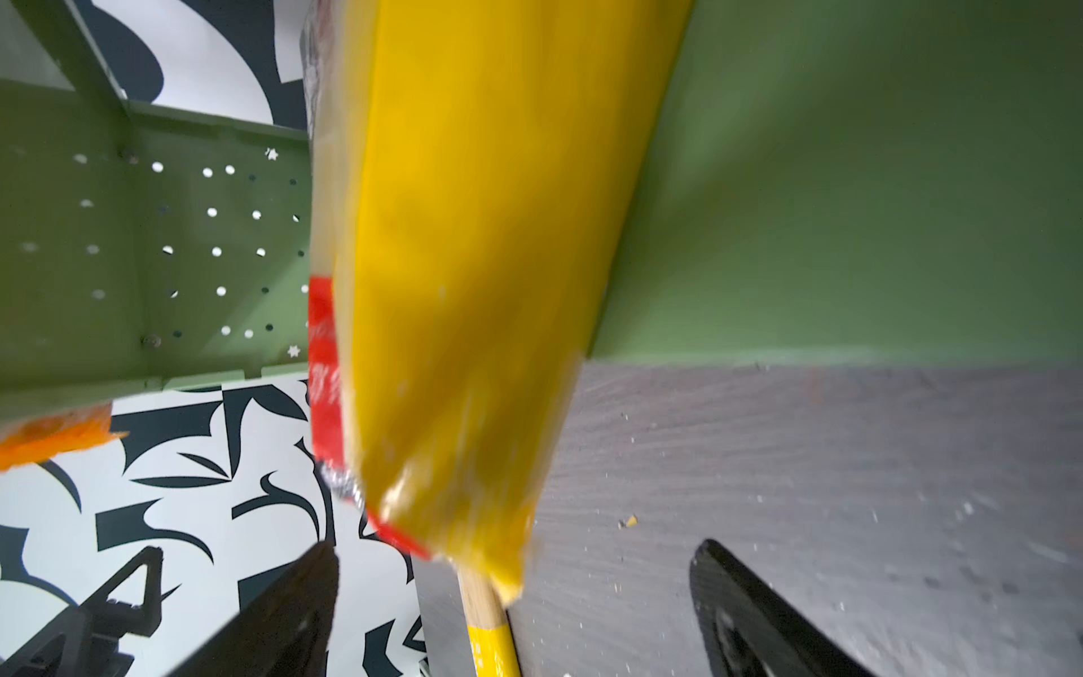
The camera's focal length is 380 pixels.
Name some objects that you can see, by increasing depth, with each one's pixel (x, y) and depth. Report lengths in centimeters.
green perforated basket: [142, 247], 28.9 cm
yellow wooden handle: [494, 653], 41.3 cm

